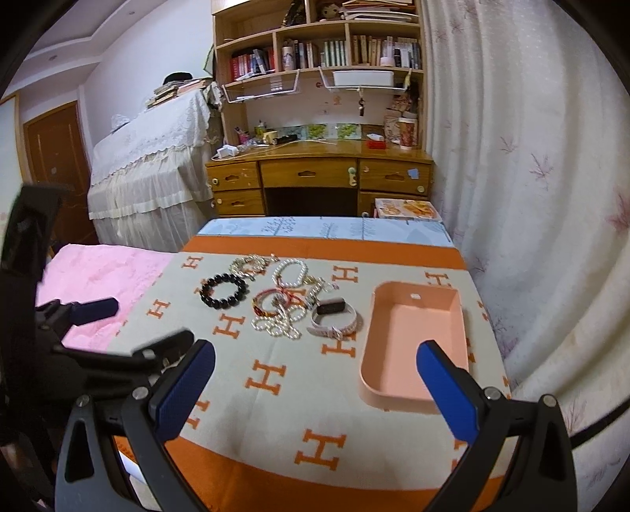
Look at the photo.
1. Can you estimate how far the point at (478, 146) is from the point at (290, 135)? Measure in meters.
1.276 m
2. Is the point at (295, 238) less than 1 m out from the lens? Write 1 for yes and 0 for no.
1
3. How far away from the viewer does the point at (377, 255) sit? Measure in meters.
0.476 m
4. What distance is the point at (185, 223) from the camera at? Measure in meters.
1.318 m
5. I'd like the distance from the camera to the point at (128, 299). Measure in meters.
0.610 m
